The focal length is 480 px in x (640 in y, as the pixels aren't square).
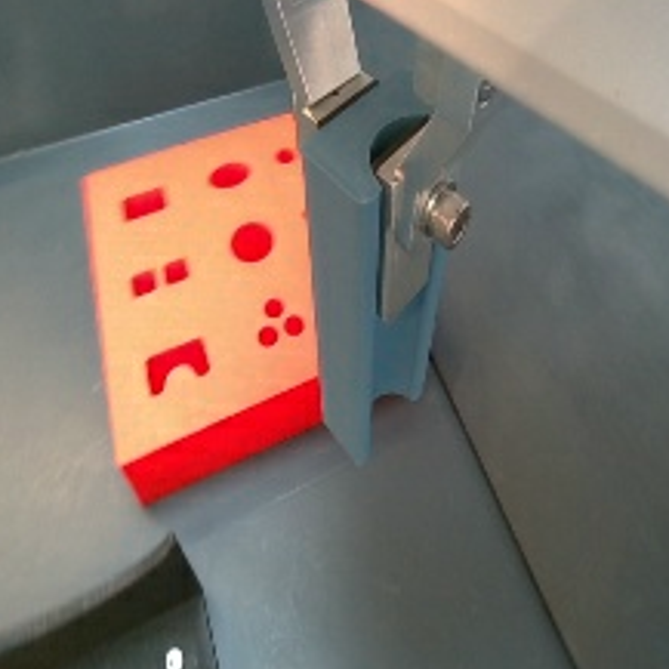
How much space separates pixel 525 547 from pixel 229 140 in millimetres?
361

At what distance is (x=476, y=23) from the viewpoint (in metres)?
0.074

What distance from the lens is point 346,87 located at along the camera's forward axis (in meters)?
0.136

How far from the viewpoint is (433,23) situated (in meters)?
0.079

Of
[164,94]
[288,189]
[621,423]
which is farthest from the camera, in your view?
[164,94]

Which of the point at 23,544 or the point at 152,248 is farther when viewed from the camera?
the point at 152,248

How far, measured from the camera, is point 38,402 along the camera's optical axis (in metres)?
0.380

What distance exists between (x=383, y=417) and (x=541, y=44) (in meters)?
0.319

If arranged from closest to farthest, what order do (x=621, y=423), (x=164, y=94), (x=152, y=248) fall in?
1. (x=621, y=423)
2. (x=152, y=248)
3. (x=164, y=94)

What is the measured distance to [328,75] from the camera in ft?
0.434

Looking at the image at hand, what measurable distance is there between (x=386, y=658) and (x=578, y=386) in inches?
7.08

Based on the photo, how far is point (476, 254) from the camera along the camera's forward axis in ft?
1.240

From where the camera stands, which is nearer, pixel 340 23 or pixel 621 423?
pixel 340 23

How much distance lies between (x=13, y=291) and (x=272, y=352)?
26.2cm

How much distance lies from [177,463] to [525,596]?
0.244m

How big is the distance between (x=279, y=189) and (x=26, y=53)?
28.7cm

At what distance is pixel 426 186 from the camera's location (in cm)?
12.3

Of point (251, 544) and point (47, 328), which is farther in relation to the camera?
point (47, 328)

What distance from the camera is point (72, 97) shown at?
1.696 ft

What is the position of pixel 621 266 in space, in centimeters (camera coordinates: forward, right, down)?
(30.2, 18.3, -3.3)

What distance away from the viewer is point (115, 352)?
13.43 inches

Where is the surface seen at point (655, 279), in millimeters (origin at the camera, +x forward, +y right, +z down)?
(287, 196, -25)

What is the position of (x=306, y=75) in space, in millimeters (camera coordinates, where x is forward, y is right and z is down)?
(129, -7, -51)
